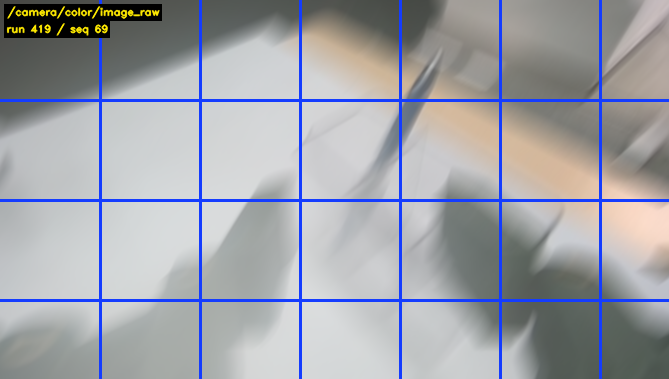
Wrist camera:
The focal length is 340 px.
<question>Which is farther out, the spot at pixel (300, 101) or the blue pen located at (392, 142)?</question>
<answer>The spot at pixel (300, 101).</answer>
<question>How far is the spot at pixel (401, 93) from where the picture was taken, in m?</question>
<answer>0.428 meters.</answer>
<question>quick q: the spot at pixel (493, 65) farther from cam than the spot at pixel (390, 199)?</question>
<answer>Yep.</answer>
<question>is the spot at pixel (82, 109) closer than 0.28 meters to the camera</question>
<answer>Nope.</answer>
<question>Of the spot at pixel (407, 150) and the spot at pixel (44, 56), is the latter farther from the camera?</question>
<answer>Yep.</answer>
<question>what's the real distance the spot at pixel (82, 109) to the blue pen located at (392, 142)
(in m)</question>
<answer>0.395 meters.</answer>
